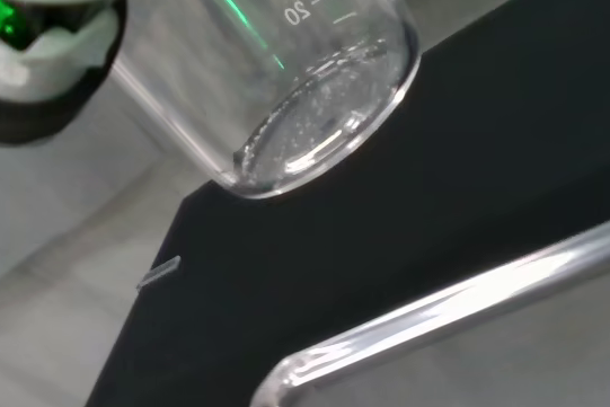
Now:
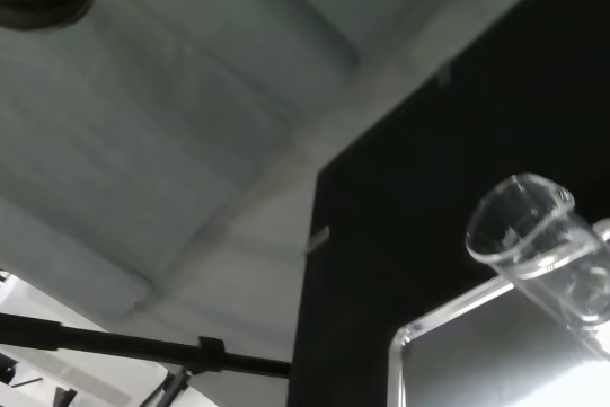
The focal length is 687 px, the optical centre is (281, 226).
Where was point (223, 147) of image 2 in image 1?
[76, 159]
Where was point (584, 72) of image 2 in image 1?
[575, 70]
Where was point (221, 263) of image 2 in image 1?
[43, 313]
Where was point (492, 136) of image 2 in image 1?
[429, 147]
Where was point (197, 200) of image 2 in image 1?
[28, 222]
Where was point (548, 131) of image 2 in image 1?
[518, 136]
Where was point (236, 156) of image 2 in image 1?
[90, 174]
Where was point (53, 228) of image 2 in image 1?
out of view
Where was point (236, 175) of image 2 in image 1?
[85, 200]
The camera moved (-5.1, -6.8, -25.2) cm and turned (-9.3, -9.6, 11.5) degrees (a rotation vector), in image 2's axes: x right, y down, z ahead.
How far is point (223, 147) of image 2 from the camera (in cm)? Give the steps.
In image 1: (76, 159)
Lens distortion: small
Corrected for the turn = (76, 159) rotated by (9.3, 9.6, -11.5) degrees = (172, 80)
Disparity in y = 80 − 147 = -67 px
Pixels from centre = 80 − 226 = -146 px
Depth = (focal length × move down − pixels from centre × move ahead) ÷ disparity = (687 × (-6.8) − (-146) × (-25.2)) ÷ (-67) = (-4671.6 − 3679.2) ÷ (-67) = -8350.8 ÷ (-67) = 124.6 cm
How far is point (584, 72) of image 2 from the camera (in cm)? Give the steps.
In image 1: (575, 70)
Lens distortion: small
Corrected for the turn = (575, 70) rotated by (9.3, 9.6, -11.5) degrees = (690, -152)
Disparity in y = -152 − 72 = -224 px
Pixels from centre = -152 − 226 = -378 px
Depth = (focal length × move down − pixels from centre × move ahead) ÷ disparity = (687 × (-6.8) − (-378) × (-25.2)) ÷ (-224) = (-4671.6 − 9525.6) ÷ (-224) = -14197.2 ÷ (-224) = 63.4 cm
